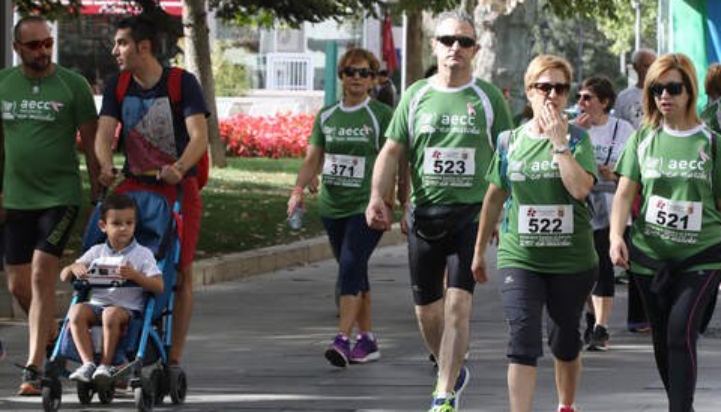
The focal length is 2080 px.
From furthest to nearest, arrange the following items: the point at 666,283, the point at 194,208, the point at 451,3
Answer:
the point at 451,3
the point at 194,208
the point at 666,283

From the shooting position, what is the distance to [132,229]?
961 cm

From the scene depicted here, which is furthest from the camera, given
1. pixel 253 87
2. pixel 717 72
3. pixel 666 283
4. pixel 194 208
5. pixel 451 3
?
pixel 253 87

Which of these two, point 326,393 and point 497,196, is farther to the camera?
point 326,393

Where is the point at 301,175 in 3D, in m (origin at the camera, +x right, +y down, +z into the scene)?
(-0.33, -0.17, 11.72)

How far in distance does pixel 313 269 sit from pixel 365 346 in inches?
248

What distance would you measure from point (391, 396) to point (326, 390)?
0.41 meters

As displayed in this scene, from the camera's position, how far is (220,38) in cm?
6332

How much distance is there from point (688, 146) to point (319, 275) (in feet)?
29.6

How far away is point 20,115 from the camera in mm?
10363

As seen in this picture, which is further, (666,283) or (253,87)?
(253,87)

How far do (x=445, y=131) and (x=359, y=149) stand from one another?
8.22 feet

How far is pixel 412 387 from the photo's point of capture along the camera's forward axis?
10.7 metres

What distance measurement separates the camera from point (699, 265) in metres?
8.49

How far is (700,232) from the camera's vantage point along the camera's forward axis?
852cm

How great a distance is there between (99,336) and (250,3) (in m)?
10.2

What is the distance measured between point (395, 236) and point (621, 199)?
12579 mm

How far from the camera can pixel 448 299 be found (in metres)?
9.21

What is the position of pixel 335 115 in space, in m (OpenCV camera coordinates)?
(-0.15, -0.53, 12.25)

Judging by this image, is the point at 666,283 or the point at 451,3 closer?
the point at 666,283

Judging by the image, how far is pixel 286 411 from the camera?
9813mm

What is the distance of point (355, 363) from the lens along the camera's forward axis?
11.7 m

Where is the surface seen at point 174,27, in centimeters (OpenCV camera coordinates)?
(-174, -167, 1956)
